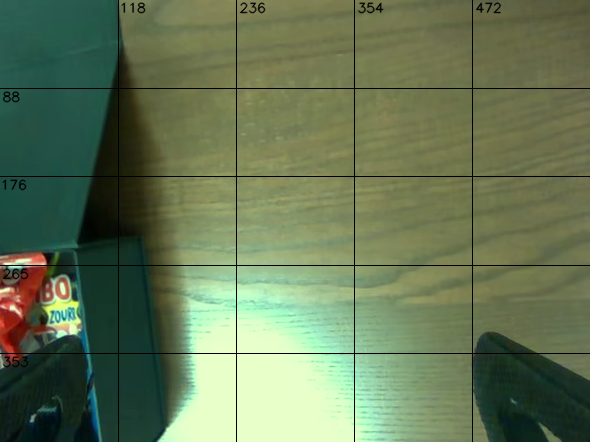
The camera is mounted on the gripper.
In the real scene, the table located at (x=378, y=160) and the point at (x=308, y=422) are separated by 21.9 centimetres, point to point.
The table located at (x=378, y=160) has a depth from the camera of 29.9 centimetres.
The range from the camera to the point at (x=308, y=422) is 32.7 centimetres.
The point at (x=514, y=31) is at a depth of 27.5 centimetres.
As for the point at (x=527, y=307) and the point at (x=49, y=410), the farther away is the point at (x=527, y=307).
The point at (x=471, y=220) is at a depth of 29.0 centimetres.
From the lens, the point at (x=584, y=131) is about 27.2 centimetres away.
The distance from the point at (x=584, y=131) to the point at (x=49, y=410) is 32.5 centimetres.
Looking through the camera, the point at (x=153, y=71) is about 32.8 centimetres away.
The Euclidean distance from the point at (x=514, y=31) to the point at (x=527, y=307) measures 19.1 centimetres.
